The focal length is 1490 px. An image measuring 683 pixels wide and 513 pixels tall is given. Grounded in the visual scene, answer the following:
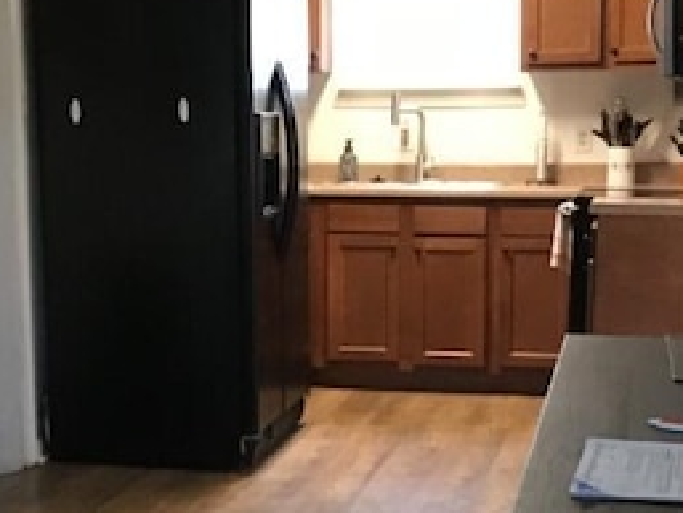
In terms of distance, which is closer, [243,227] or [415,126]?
[243,227]

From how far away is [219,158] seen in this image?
488 centimetres

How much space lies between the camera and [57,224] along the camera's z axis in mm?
5042

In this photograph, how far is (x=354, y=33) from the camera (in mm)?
7051

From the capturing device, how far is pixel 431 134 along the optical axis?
698cm

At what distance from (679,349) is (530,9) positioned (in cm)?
460

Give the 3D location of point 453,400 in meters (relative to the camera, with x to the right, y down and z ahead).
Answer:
(0.47, 0.61, 6.31)

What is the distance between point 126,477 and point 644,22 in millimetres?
3002

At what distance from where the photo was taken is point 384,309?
6.44 meters

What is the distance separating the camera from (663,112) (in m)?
6.66

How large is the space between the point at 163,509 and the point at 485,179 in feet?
9.55

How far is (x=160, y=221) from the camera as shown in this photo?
4.96m

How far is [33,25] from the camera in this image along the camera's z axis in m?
5.01

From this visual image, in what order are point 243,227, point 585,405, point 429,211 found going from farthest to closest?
point 429,211 → point 243,227 → point 585,405

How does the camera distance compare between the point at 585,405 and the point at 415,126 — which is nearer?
the point at 585,405

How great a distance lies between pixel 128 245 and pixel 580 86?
2600mm

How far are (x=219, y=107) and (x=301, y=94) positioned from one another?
2.66ft

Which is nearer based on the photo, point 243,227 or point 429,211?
point 243,227

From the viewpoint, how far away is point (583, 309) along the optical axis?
5.28m

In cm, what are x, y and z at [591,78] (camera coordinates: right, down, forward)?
(110, -78, 673)

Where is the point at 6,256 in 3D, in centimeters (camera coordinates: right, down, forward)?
(-113, 0, 501)

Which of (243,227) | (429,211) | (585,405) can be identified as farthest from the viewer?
(429,211)

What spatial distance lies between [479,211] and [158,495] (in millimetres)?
2198
